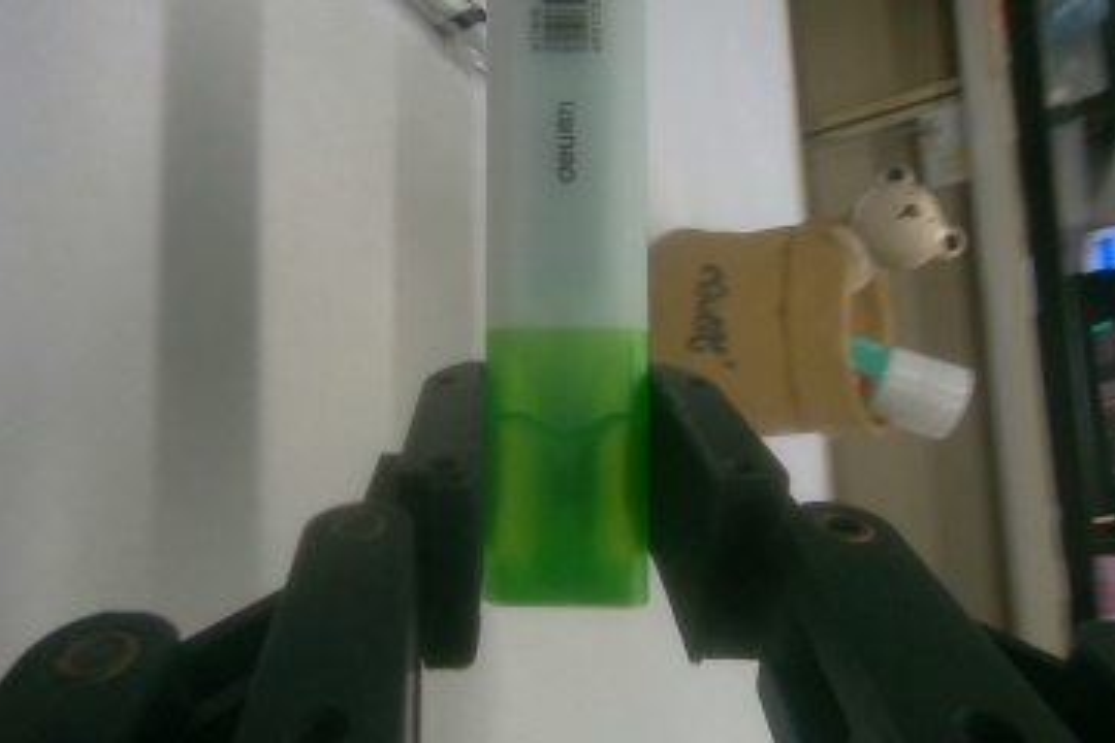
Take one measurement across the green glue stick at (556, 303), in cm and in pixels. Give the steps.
Real span: about 2.0 cm
Edge pixels: (487, 303), (645, 303)
Apparent span = 645 - 487 = 158 px
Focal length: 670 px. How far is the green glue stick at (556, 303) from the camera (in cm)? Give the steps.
Distance = focal length * real span / apparent span = 670 * 2.0 / 158 = 8.5 cm
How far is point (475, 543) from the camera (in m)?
0.071
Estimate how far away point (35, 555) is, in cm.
10.6
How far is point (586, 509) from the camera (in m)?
0.082
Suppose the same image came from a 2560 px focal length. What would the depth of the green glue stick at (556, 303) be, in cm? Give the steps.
Distance = focal length * real span / apparent span = 2560 * 2.0 / 158 = 32.4 cm
